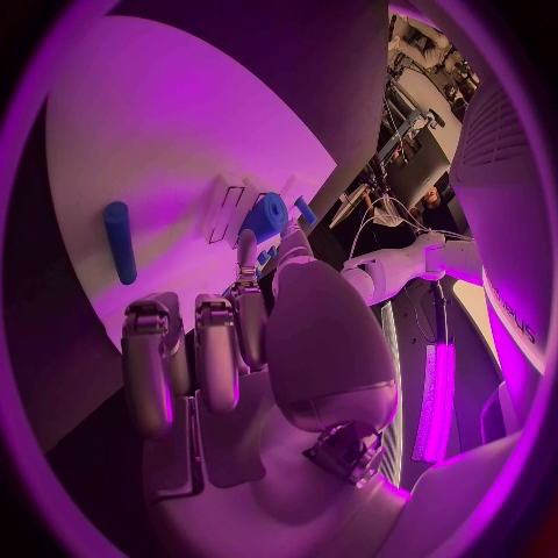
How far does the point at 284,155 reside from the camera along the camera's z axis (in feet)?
0.48

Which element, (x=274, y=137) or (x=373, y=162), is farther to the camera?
(x=373, y=162)

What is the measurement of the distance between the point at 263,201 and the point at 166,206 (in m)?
0.08

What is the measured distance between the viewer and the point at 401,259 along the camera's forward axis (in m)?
0.34

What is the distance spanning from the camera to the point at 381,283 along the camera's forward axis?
34.2 centimetres

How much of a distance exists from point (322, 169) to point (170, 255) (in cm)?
25.7

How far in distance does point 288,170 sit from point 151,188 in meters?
0.15

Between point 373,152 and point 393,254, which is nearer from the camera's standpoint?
point 393,254

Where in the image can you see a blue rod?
(119,242)

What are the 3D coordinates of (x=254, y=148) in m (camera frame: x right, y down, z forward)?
(-0.017, -0.086, 0.111)

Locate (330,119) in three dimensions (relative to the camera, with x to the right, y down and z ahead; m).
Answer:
(0.071, -0.161, 0.151)

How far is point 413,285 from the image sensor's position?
2.33 m

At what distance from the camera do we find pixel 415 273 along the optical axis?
1.132 feet

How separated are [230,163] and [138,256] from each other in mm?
92

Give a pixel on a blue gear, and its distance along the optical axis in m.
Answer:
(269,215), 0.136 m

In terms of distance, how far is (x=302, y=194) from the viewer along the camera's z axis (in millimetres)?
255

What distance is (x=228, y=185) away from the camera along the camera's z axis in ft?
0.35

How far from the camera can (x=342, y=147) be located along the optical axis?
0.24 m

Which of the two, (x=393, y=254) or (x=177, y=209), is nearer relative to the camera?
(x=177, y=209)
